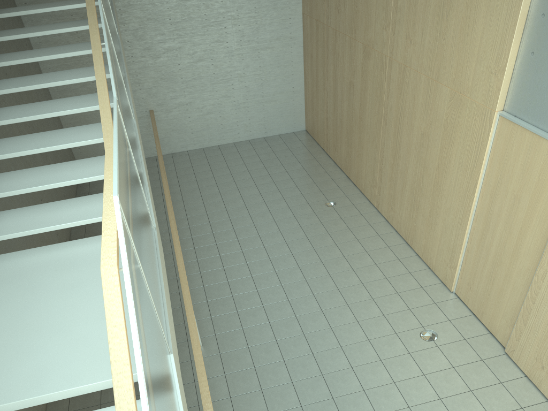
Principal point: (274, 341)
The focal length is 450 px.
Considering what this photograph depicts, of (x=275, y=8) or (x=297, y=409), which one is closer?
(x=297, y=409)

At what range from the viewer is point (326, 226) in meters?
6.78

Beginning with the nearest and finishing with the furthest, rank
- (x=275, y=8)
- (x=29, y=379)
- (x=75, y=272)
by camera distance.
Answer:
(x=29, y=379) < (x=75, y=272) < (x=275, y=8)

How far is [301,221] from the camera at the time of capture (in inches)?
273

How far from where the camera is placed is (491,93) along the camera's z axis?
13.3 feet

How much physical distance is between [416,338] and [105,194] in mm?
3512

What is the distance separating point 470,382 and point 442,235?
187 cm

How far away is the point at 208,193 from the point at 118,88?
14.4 feet

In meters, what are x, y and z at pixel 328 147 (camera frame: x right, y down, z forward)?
(1.02, -3.62, 8.48)

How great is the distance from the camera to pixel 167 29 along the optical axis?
7.88 meters

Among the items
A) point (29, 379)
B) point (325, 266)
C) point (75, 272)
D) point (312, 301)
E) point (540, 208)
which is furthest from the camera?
point (325, 266)

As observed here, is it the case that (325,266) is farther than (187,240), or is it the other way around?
(187,240)

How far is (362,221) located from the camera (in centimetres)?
680

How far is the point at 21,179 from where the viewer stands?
419 cm

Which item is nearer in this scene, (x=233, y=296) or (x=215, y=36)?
(x=233, y=296)

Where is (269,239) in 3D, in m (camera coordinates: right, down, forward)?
(-0.07, -1.49, 6.64)

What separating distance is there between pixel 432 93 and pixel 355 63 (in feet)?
7.26

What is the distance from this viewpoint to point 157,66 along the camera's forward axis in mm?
8204

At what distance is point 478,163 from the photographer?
4.44 meters

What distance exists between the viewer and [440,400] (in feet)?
14.3

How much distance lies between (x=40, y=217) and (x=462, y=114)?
13.5 feet

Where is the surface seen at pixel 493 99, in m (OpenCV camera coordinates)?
(1.95, -2.15, 4.04)

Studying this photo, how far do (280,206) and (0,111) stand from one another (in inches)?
155
